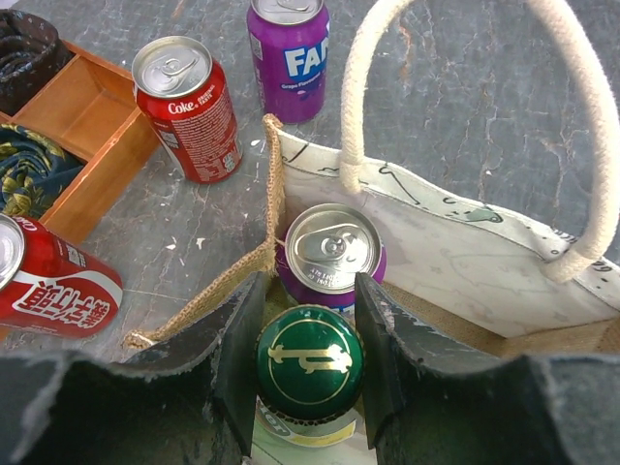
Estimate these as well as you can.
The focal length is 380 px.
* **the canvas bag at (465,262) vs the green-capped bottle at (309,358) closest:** the green-capped bottle
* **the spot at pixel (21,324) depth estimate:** 223 millimeters
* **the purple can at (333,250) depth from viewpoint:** 209 millimeters
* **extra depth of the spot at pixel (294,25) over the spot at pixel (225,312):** 171 millimeters
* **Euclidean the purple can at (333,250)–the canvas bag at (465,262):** 88 millimeters
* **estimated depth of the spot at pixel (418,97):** 393 millimeters
